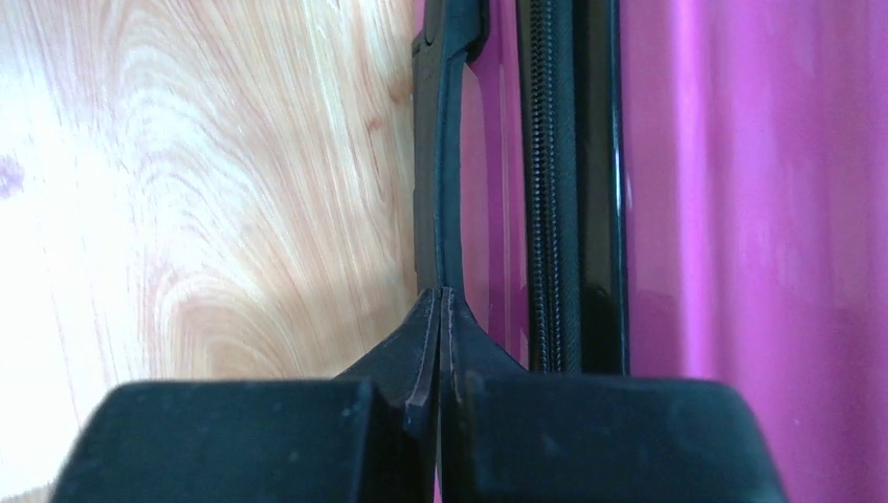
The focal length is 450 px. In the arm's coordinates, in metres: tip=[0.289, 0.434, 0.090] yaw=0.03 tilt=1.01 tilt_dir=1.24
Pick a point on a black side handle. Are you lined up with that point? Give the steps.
Black side handle: pixel (445, 157)
Spot straight below the gripper: (352, 292)
Error right in the image ≈ 0.007 m
Error up in the image ≈ 0.049 m
Image right, in the arm's axes = (cos(yaw), sin(yaw)) = (cos(0.03), sin(0.03)) = (1.000, 0.030)
Image up, in the arm's axes = (-sin(yaw), cos(yaw)) = (-0.030, 1.000)
Move = error right × image right + error up × image up = 0.007 × (1.000, 0.030) + 0.049 × (-0.030, 1.000) = (0.006, 0.049) m
New position = tip + move = (0.289, 0.434) + (0.006, 0.049) = (0.295, 0.483) m
Distance to move = √(0.006² + 0.049²) = 0.049 m
Lined up (within 0.02 m)? 0.049 ≥ 0.02, so no
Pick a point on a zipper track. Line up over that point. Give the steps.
Zipper track: pixel (550, 189)
Spot straight below the gripper: (352, 292)
Error right in the image ≈ 0.036 m
Error up in the image ≈ 0.037 m
Image right, in the arm's axes = (cos(yaw), sin(yaw)) = (cos(0.03), sin(0.03)) = (1.000, 0.030)
Image up, in the arm's axes = (-sin(yaw), cos(yaw)) = (-0.030, 1.000)
Move = error right × image right + error up × image up = 0.036 × (1.000, 0.030) + 0.037 × (-0.030, 1.000) = (0.035, 0.038) m
New position = tip + move = (0.289, 0.434) + (0.035, 0.038) = (0.324, 0.472) m
Distance to move = √(0.035² + 0.038²) = 0.052 m
Lined up already (within 0.02 m)? 0.052 ≥ 0.02, so no
